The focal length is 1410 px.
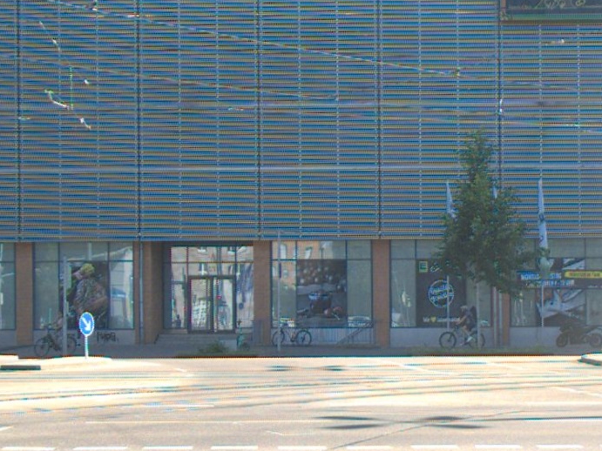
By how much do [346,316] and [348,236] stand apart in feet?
11.4

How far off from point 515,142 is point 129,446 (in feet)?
161

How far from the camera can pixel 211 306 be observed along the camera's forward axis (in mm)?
66127

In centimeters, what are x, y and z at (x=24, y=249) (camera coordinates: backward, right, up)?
(-6522, -1235, -106)

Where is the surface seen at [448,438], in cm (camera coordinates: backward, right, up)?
(-1548, 163, -225)

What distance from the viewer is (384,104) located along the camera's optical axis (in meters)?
62.9

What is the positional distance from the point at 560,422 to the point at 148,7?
49.7 m

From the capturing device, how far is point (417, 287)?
62935 millimetres

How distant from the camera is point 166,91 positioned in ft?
211

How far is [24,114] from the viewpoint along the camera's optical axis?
213ft

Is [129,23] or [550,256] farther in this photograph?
[129,23]

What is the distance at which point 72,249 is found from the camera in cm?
6506

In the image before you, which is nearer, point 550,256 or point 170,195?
point 550,256

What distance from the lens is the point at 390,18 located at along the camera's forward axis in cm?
6310

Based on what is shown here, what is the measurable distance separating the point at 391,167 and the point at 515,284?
10.5 m

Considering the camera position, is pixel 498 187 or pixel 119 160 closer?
pixel 498 187

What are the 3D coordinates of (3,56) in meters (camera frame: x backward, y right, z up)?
(-65.23, -13.18, 7.15)

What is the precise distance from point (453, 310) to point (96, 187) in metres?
16.9

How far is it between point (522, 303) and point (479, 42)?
1123 cm

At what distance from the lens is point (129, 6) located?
64715 mm

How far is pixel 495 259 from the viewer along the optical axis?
53.7m
